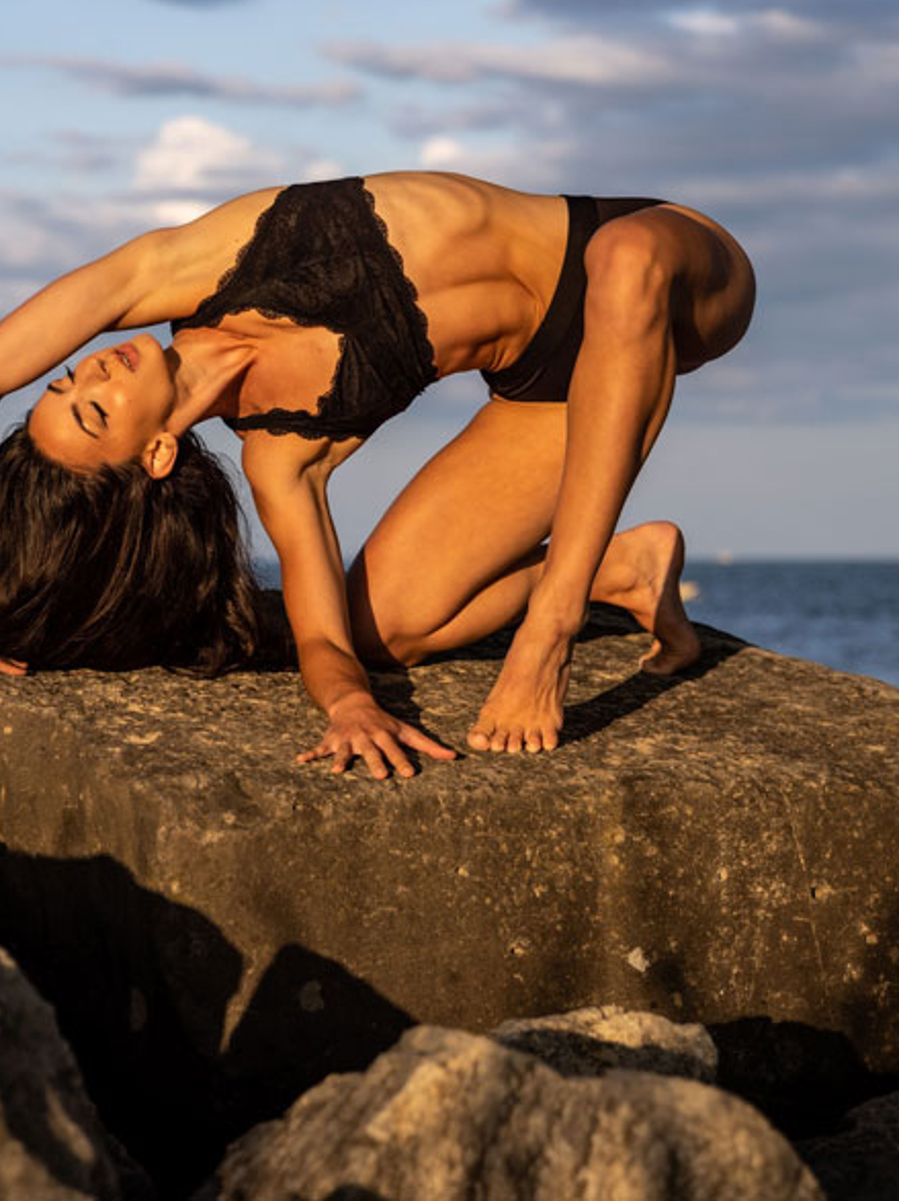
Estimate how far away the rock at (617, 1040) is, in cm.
296.3
